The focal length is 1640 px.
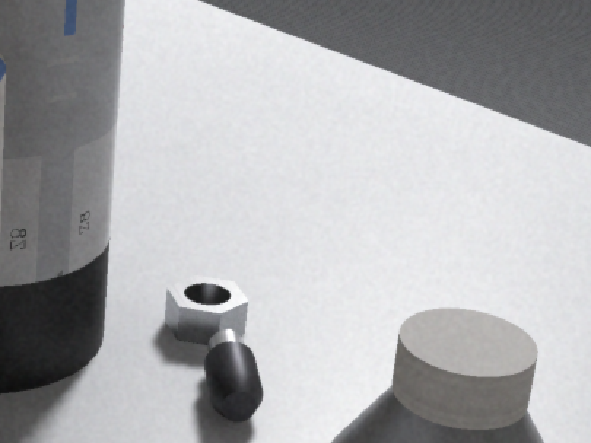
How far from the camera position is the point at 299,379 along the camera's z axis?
1.846ft

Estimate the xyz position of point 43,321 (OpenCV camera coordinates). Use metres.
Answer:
(-0.082, 0.033, 0.529)

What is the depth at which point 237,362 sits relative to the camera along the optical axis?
53.4cm

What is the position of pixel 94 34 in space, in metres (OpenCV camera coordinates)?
(-0.062, -0.058, 0.499)

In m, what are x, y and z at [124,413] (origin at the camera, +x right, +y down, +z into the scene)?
(-0.055, 0.062, 0.531)

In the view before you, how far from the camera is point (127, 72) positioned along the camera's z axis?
821mm

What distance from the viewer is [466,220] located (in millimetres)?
698

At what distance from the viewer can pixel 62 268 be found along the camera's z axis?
20.69 inches

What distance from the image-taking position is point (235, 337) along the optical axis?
55.5 centimetres

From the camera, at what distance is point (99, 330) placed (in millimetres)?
562

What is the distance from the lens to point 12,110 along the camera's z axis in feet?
1.612

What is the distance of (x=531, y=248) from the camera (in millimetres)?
679
